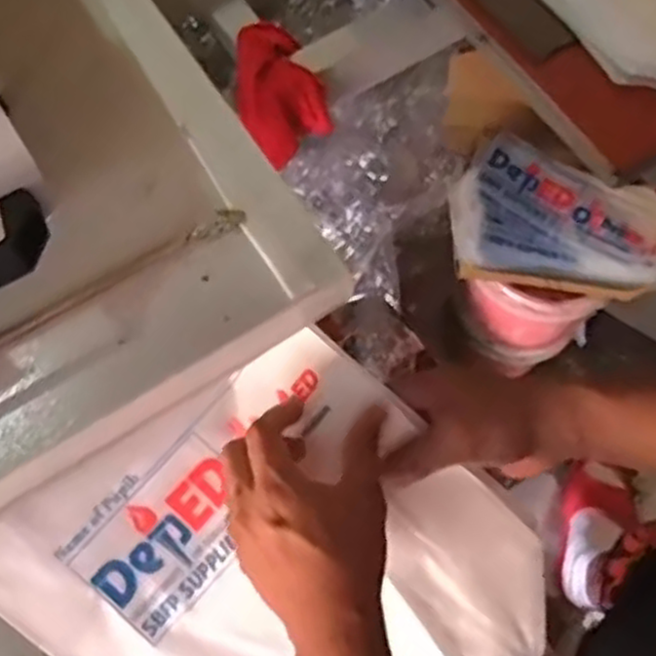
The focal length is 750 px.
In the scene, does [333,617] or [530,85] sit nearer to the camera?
[333,617]

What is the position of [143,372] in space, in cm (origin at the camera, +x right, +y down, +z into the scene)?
(-11.0, 2.7, 43.9)

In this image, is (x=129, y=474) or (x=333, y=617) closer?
(x=333, y=617)

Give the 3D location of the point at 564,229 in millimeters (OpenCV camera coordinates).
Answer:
(317, -133, 1020)

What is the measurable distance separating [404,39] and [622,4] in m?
0.210

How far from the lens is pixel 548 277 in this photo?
1019mm

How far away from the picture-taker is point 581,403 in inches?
18.28

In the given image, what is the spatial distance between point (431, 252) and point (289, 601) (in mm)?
1156

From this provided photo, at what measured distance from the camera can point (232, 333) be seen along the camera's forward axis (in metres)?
0.447

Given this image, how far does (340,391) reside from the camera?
50.1 cm

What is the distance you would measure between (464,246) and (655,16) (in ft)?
1.278

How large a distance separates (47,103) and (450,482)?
37.7 centimetres

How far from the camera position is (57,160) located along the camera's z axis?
19.27 inches

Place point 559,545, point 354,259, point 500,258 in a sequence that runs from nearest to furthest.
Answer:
point 500,258, point 354,259, point 559,545

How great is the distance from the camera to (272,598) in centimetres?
45.0

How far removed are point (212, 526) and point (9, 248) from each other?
261mm

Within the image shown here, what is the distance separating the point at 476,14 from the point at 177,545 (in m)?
0.542

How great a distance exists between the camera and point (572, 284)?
3.381ft

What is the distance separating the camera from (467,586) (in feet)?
1.666

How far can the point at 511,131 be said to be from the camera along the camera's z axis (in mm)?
1059

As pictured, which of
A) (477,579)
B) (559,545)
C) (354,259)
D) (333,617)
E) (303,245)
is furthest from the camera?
(559,545)

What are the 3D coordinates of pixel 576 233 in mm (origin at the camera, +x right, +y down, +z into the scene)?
(332, -128, 1019)

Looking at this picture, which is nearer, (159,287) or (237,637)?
(159,287)
